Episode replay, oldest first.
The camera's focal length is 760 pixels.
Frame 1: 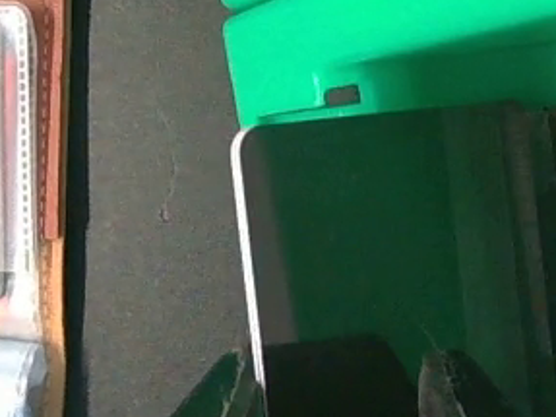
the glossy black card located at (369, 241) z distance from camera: 94mm
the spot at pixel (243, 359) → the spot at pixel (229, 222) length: 65mm
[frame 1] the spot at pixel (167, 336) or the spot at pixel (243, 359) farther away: The spot at pixel (167, 336)
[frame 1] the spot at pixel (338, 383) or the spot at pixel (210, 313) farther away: The spot at pixel (210, 313)
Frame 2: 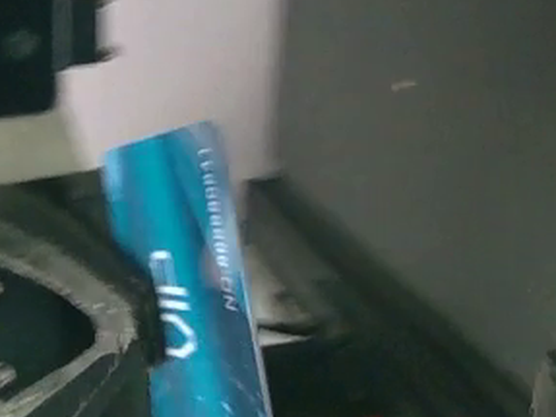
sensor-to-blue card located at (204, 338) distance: 140mm
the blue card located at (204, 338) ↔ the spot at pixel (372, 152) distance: 340mm
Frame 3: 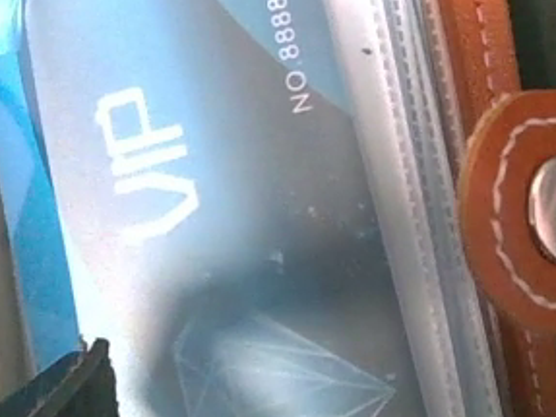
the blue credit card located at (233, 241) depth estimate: 99mm
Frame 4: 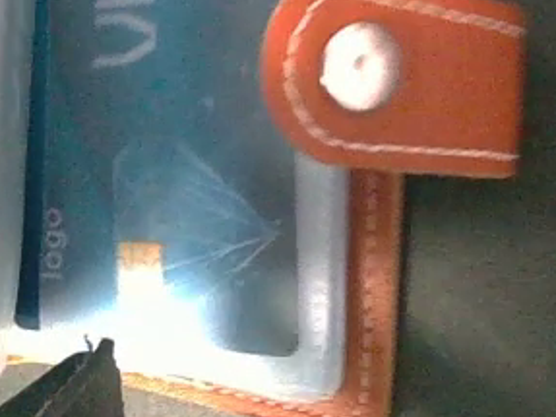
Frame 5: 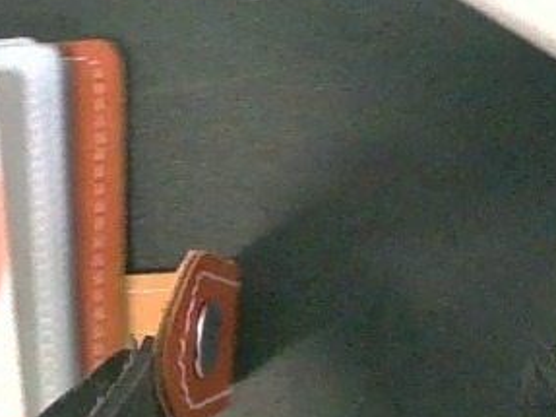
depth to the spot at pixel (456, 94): 124mm
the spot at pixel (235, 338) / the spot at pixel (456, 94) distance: 55mm
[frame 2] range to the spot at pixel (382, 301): 459mm
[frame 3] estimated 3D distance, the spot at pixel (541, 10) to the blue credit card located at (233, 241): 50mm
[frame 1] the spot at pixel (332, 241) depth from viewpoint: 91mm
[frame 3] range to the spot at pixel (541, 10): 95mm
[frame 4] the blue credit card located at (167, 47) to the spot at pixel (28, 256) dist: 41mm
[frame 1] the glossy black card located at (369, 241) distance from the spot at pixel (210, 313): 68mm
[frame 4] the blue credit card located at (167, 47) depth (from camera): 113mm
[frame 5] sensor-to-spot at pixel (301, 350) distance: 129mm
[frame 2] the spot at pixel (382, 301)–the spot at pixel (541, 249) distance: 156mm
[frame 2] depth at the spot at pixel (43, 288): 195mm
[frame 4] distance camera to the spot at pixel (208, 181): 113mm
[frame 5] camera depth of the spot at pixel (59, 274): 128mm
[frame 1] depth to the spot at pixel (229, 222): 152mm
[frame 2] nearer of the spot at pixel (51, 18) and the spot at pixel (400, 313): The spot at pixel (51, 18)
